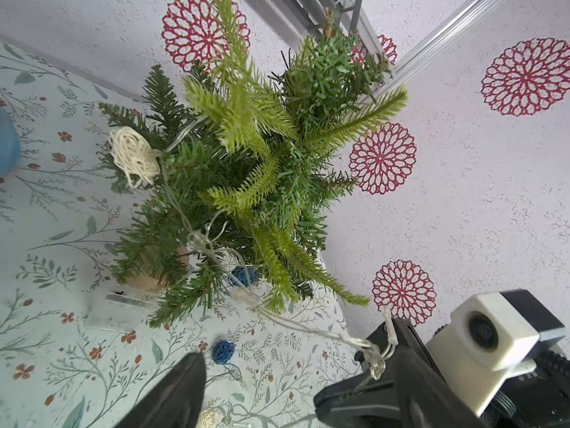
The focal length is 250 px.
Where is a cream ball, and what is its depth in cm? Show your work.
Pixel: (133, 156)
Endpoints: (117, 166), (149, 145)
Size in the image = √((149 − 117)² + (166 − 145)²) = 38 px
Physical size ≈ 2.6 cm
Depth = focal length × physical size ÷ size in the image = 250 × 2.6 ÷ 38 = 17.1 cm
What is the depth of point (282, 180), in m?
0.208
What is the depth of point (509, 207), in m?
0.596
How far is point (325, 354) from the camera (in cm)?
57.9
